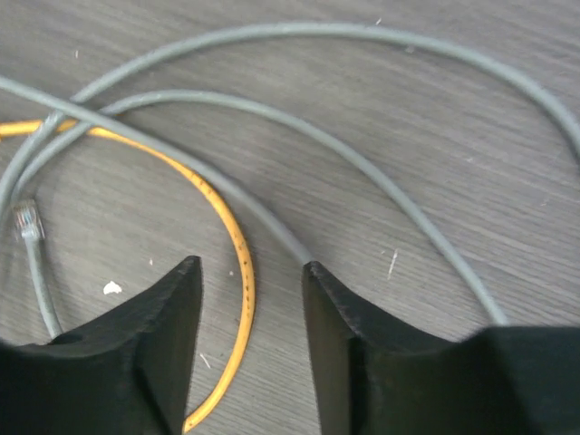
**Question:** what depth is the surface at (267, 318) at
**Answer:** 8.3in

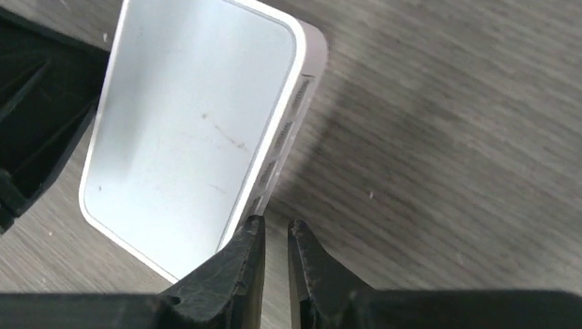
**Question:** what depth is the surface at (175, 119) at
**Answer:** 5.4in

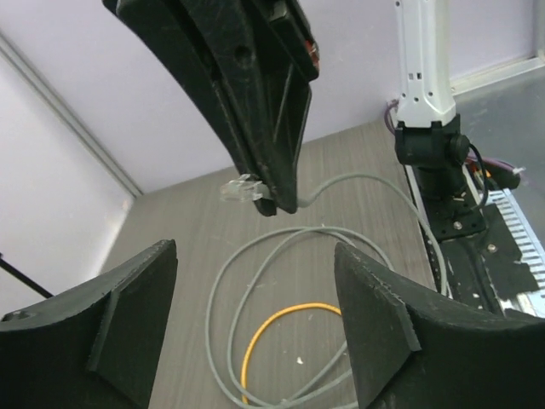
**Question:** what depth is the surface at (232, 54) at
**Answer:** 6.3in

